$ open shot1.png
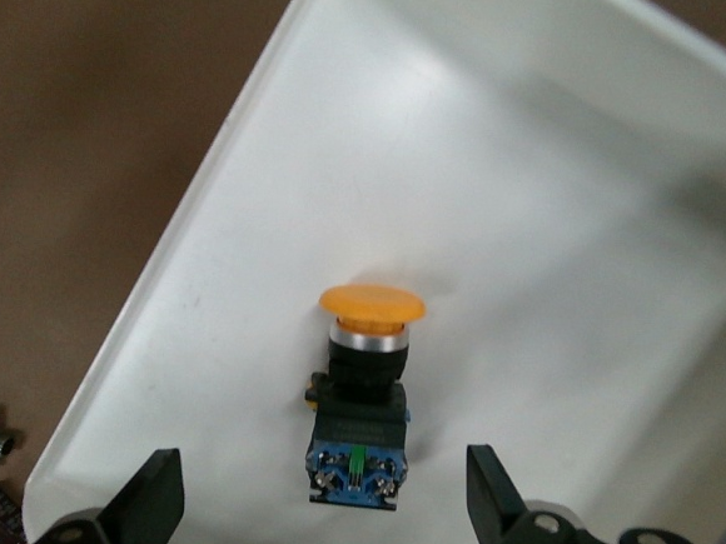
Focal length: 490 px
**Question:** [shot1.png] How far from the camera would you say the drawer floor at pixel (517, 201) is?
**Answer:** 19.4cm

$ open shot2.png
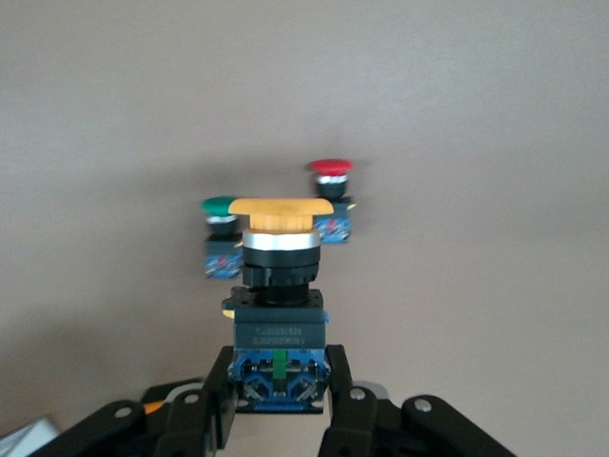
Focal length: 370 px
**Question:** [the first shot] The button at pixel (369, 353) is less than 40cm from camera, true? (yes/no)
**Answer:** Yes

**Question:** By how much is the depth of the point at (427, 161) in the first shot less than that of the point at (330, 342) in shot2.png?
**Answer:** 22.9cm

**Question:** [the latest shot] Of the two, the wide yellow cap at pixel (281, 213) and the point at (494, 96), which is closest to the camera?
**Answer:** The wide yellow cap at pixel (281, 213)

